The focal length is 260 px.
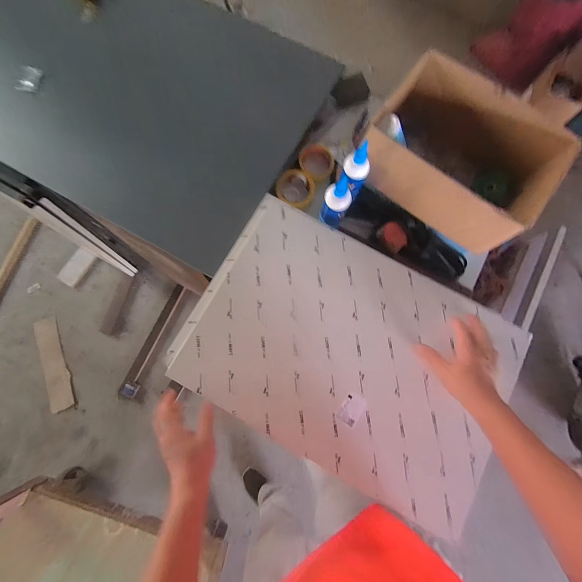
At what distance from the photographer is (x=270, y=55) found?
0.733 m

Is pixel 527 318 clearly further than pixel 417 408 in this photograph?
Yes

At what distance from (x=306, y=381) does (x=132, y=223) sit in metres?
1.074

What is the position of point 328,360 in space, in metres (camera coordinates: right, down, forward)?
(0.073, 0.136, 0.508)

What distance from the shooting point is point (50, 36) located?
2.517 feet

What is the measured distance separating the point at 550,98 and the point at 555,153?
1.366 metres

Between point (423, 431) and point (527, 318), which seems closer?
point (423, 431)

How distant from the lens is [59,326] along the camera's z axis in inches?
55.06

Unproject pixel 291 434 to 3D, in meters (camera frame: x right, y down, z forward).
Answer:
(0.001, 0.268, 0.485)

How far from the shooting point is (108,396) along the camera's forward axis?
1.301m

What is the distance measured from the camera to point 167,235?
121.7 centimetres

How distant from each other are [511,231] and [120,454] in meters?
1.730

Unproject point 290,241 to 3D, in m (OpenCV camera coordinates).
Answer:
(-0.001, -0.105, 0.550)

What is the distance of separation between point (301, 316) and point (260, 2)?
2633mm

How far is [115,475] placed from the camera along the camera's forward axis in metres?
1.234

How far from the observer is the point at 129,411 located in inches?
50.76

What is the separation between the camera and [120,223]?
112.4 centimetres

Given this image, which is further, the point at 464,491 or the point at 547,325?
the point at 547,325

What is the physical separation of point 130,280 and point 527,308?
5.579 feet

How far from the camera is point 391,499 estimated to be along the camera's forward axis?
0.473m

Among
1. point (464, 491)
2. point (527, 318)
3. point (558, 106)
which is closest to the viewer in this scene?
point (464, 491)

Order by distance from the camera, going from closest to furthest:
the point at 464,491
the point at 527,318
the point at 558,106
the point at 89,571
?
the point at 464,491 < the point at 527,318 < the point at 89,571 < the point at 558,106

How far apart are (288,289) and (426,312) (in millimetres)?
288
